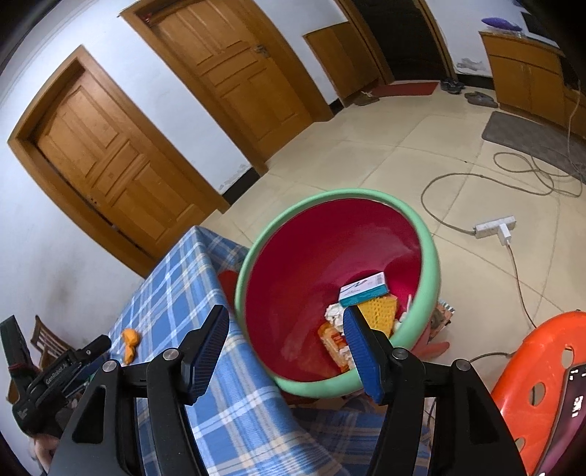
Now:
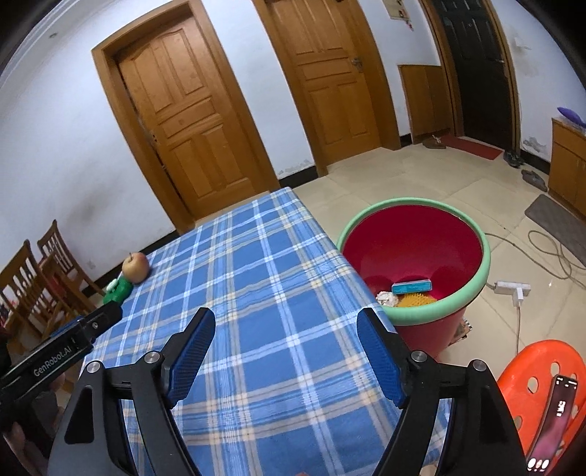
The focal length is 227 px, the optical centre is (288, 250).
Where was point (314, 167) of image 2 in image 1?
[253, 169]
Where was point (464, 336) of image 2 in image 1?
[447, 322]
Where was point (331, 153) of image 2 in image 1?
[265, 147]
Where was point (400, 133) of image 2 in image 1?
[328, 101]
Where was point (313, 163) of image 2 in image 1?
[250, 165]
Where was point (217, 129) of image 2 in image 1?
[146, 169]
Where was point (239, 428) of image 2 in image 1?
out of view
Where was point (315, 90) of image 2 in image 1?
[227, 93]
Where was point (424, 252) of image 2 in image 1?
[361, 250]
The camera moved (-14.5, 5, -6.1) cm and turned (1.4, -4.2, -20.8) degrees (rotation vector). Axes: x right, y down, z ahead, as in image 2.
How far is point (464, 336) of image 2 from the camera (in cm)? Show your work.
Match in image 1: (447, 322)
Lens distortion: too large to triangulate
Estimated depth ~ 36.8 cm
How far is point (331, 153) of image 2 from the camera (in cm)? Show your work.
Match in image 1: (265, 147)
Lens distortion: too large to triangulate
Estimated depth ~ 205.2 cm
